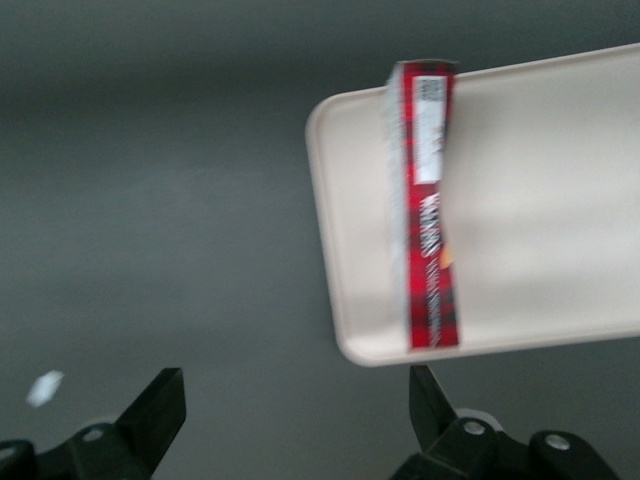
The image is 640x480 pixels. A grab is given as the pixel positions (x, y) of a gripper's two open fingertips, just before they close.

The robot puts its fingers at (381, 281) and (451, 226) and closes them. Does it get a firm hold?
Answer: Yes

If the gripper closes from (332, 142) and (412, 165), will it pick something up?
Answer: No

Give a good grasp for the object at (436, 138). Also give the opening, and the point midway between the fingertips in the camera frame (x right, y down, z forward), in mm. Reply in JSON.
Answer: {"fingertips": [[382, 212], [447, 208]], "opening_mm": 51, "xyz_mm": [73, -28, 307]}

